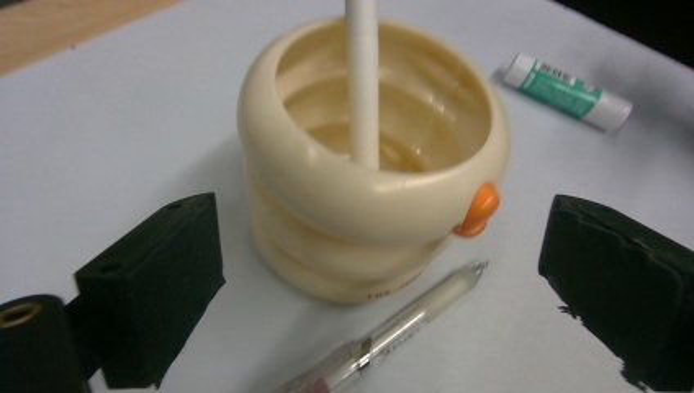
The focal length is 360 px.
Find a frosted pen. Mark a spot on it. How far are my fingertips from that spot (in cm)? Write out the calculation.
Where the fingertips would meet: at (377, 221), depth ≈ 11.4 cm
Frosted pen: at (360, 352), depth ≈ 17.0 cm
Forward = object depth − fingertip depth = 17.0 − 11.4 = 5.6 cm
Right of the fingertips ≈ -0.3 cm
Down from the fingertips ≈ 6.7 cm
Distance = √(forward² + right² + down²) = √(5.6² + (-0.3)² + 6.7²) = 8.7 cm
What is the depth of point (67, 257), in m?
0.171
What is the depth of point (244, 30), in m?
0.282
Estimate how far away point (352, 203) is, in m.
0.106
